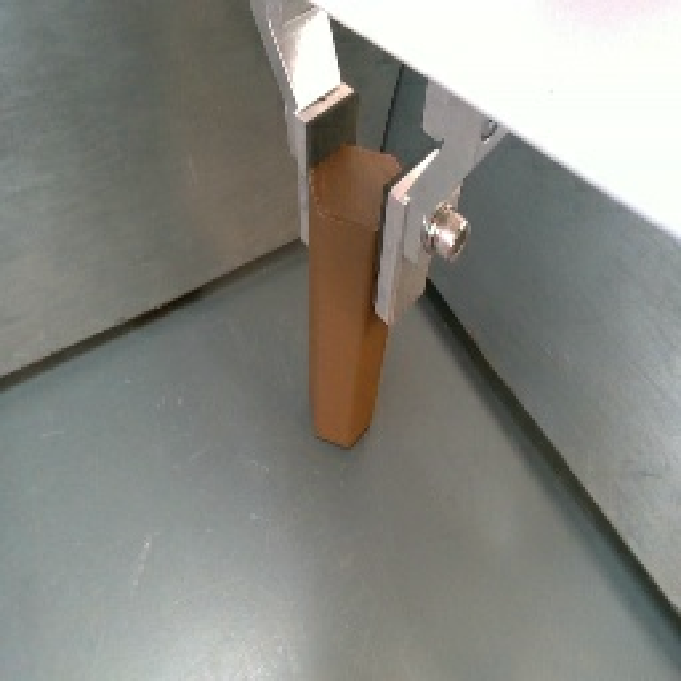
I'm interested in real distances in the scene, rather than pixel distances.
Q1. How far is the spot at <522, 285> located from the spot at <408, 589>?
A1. 12.3 cm

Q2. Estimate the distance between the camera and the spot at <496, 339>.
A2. I'd say 21.3 cm.

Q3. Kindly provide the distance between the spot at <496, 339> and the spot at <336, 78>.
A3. Best guess: 13.1 cm.

